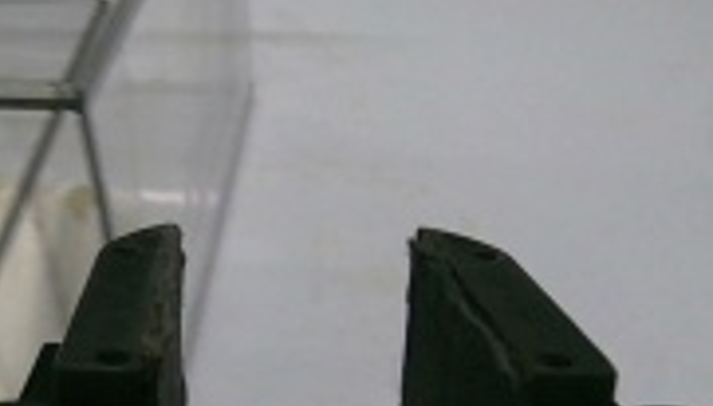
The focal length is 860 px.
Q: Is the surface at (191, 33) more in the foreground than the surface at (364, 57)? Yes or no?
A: Yes.
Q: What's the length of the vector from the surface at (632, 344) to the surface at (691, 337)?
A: Looks like 17 millimetres.
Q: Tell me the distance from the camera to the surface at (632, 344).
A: It's about 249 millimetres away.
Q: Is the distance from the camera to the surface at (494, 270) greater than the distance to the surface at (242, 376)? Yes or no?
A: No.
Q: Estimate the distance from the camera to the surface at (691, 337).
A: Close to 252 millimetres.
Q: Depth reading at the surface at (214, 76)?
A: It's 260 millimetres away.
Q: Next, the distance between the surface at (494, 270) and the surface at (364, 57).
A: 287 millimetres or so.
